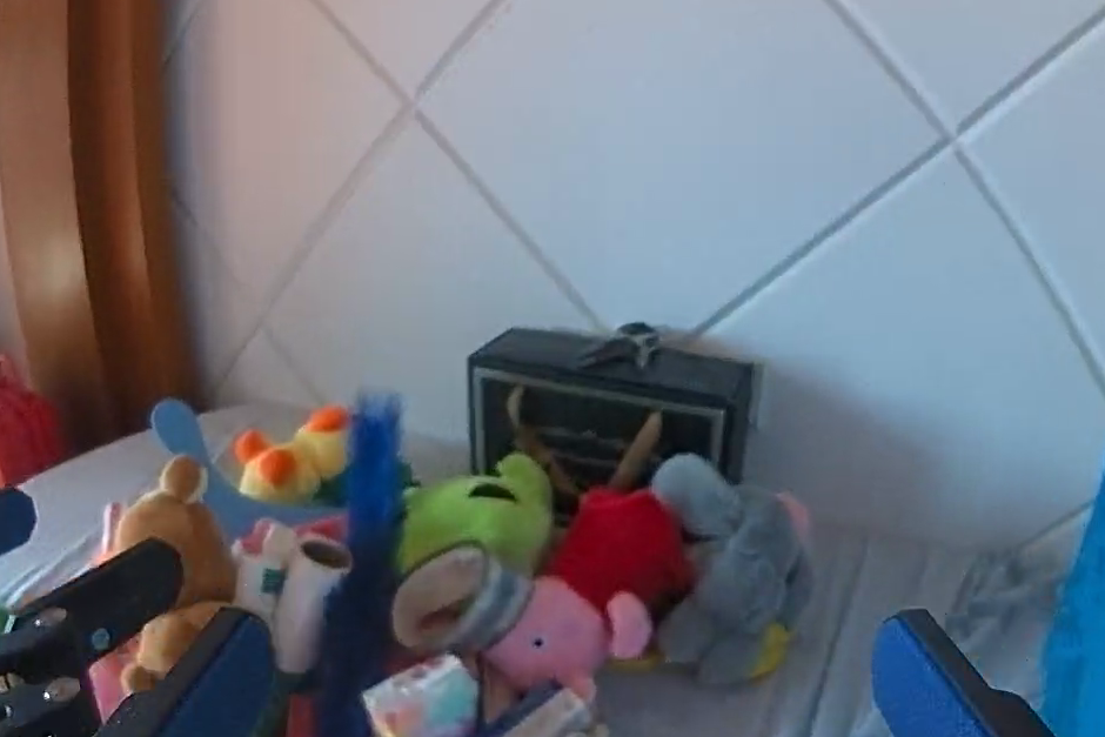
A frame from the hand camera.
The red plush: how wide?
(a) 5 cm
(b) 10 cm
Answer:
b
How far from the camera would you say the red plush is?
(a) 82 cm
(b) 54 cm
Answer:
b
